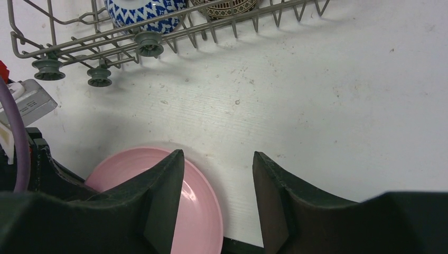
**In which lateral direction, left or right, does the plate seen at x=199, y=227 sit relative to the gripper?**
Left

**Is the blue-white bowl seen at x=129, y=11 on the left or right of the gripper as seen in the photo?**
Left

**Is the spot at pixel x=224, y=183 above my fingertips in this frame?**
No

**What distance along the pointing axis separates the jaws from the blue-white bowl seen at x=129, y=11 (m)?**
0.217 m

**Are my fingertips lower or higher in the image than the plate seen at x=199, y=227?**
Higher

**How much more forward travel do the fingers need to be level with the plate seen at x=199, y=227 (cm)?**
0.6 cm

